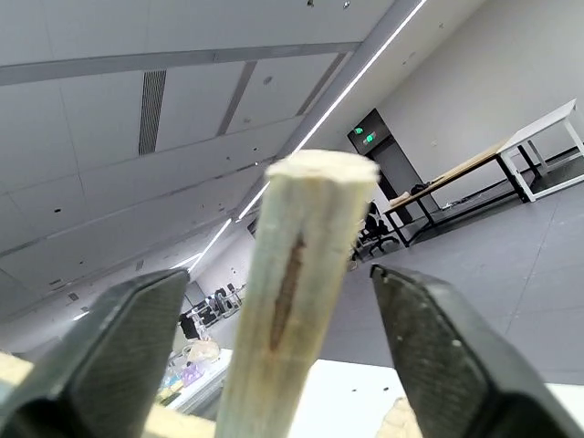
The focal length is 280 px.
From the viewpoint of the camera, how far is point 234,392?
0.10 m

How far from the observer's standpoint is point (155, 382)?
7.6 cm

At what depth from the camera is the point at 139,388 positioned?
0.07 meters

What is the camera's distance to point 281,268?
8.1 cm

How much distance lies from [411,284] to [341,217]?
0.03 meters

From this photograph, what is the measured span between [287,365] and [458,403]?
0.157 ft

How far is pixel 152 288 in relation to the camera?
0.242ft

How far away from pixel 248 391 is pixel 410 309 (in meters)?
0.06

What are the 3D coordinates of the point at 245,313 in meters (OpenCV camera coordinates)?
(-0.013, 0.023, 0.089)

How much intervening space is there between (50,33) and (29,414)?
199.1cm

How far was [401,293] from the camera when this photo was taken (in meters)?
0.08

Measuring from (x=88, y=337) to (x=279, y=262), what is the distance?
0.05 m

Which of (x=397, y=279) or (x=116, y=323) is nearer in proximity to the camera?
(x=116, y=323)

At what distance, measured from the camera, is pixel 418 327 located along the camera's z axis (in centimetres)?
6.9

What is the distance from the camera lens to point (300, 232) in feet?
0.26

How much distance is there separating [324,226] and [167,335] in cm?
5.6

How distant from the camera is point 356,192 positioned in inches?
2.96

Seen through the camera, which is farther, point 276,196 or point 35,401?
point 276,196

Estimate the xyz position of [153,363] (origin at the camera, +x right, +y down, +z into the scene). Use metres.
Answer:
(-0.036, 0.033, 0.075)

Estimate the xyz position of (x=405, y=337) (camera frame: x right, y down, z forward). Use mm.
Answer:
(33, 26, 77)

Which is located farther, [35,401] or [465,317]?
[465,317]
